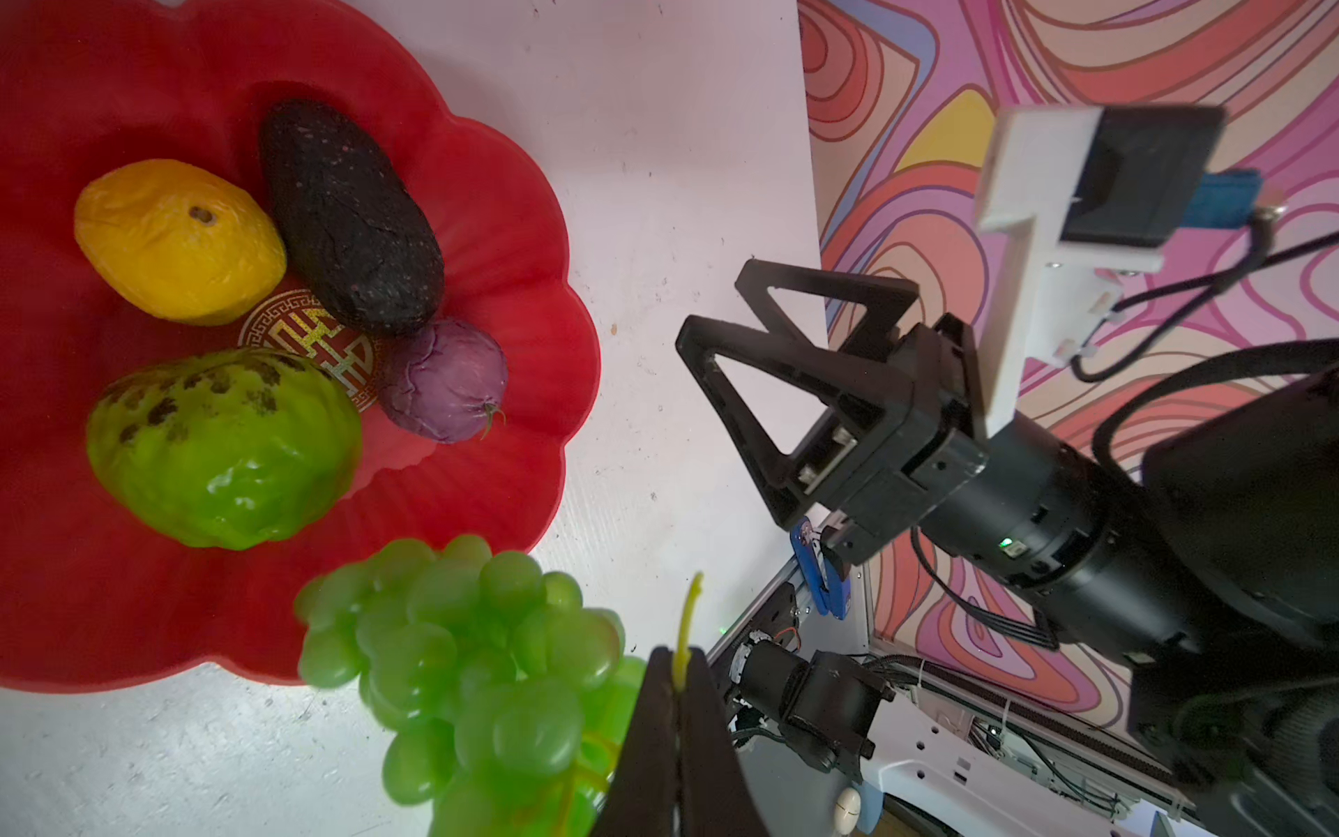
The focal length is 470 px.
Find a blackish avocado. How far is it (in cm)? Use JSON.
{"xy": [351, 222], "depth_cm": 18.6}
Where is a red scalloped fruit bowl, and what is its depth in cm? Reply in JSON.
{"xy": [127, 79], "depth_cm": 15.8}
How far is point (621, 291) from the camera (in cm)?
35.2
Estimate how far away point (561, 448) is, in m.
0.273
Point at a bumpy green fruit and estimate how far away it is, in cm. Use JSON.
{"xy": [225, 437], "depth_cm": 15.4}
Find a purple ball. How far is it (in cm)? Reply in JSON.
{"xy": [443, 370], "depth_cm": 22.0}
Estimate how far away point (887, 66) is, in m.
0.490
